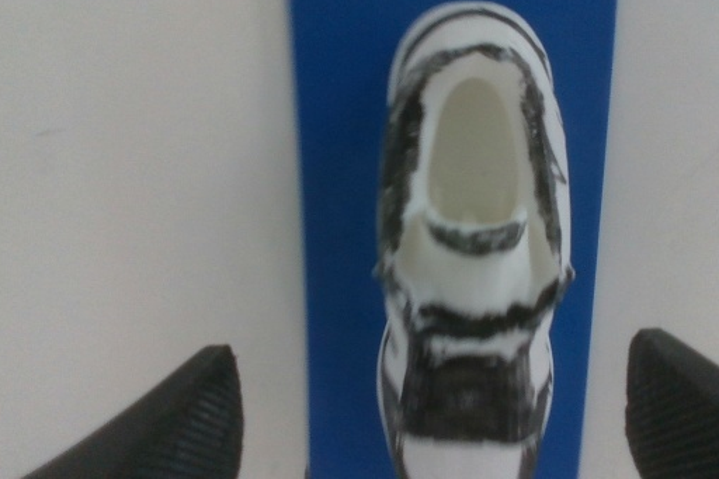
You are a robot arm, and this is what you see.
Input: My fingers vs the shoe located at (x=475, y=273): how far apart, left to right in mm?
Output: right 9 mm
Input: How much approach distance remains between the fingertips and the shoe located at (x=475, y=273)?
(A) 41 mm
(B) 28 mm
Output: (B)
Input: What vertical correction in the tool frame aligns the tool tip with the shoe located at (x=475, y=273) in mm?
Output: up 12 mm
